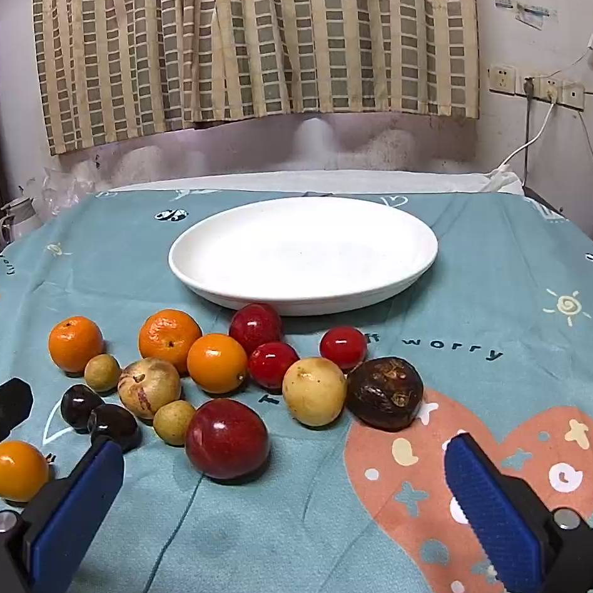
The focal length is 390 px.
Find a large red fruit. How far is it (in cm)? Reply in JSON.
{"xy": [227, 444], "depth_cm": 17.1}
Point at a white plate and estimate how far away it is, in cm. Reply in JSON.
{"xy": [299, 254], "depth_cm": 39.2}
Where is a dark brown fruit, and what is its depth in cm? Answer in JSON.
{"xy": [383, 388], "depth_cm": 20.2}
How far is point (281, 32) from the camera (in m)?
0.845
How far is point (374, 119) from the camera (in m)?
1.011
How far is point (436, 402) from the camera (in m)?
0.211
